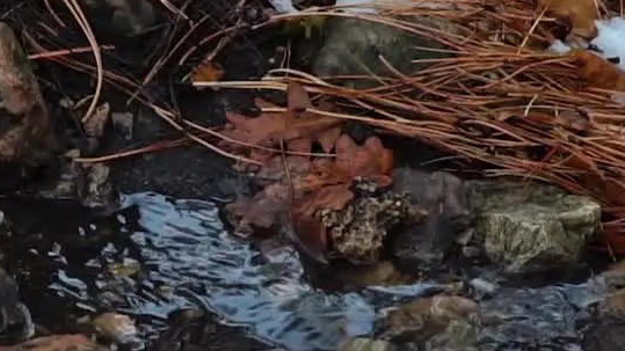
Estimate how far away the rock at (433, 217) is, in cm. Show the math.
Opposite edges: (429, 171), (429, 268)
Physical span: about 20.3 cm
Span in pixels = 268 - 171 = 97 px
Focal length: about 1120 px
Distance from the camera = focal length * physical span / span in pixels = 1120 * 20.3 / 97 = 234.4 cm
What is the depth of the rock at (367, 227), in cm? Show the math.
Opposite edges: (328, 254), (405, 194)
Physical span: about 20.0 cm
Span in pixels = sqrt((405 - 328)^2 + (254 - 194)^2) = 98 px
Distance from the camera = focal length * physical span / span in pixels = 1120 * 20.0 / 98 = 228.6 cm
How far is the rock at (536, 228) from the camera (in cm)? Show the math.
Opposite edges: (473, 228), (599, 228)
Physical span: about 25.8 cm
Span in pixels = 599 - 473 = 126 px
Distance from the camera = focal length * physical span / span in pixels = 1120 * 25.8 / 126 = 229.3 cm
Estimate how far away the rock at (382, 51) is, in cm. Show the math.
Opposite edges: (317, 47), (440, 50)
Physical span: about 29.0 cm
Span in pixels = sqrt((440 - 317)^2 + (50 - 47)^2) = 123 px
Distance from the camera = focal length * physical span / span in pixels = 1120 * 29.0 / 123 = 264.1 cm
